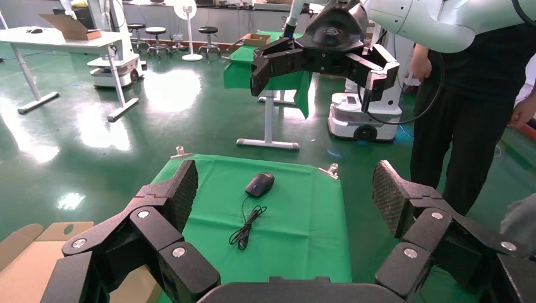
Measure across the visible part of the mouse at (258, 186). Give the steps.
Actual span ≈ 9.7 cm
Endpoints: (249, 196), (271, 174)
Span in pixels = √((271 - 249)² + (196 - 174)²) = 31 px
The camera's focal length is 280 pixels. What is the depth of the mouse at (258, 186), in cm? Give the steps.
Distance = focal length × actual span / span in pixels = 280 × 9.7 / 31 = 87.6 cm
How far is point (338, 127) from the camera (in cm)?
256.5
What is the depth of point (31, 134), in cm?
261.2
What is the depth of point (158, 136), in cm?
263.9
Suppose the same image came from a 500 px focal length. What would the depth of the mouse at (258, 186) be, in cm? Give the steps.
Distance = focal length × actual span / span in pixels = 500 × 9.7 / 31 = 156.5 cm
